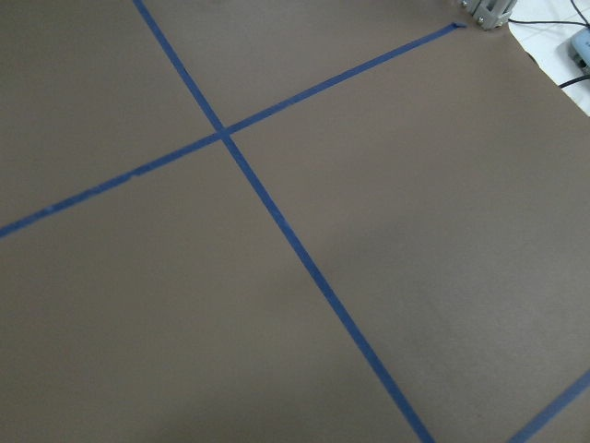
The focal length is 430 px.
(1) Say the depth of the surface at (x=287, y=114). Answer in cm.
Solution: 47.5
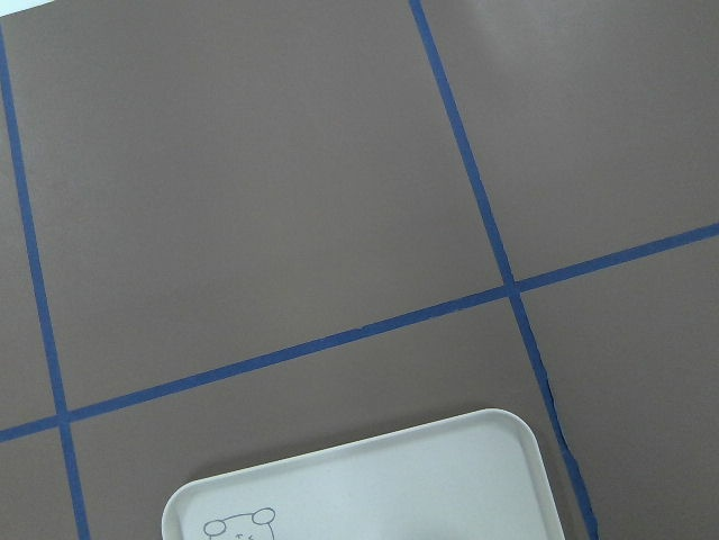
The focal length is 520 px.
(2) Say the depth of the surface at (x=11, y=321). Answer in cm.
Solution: 46.9
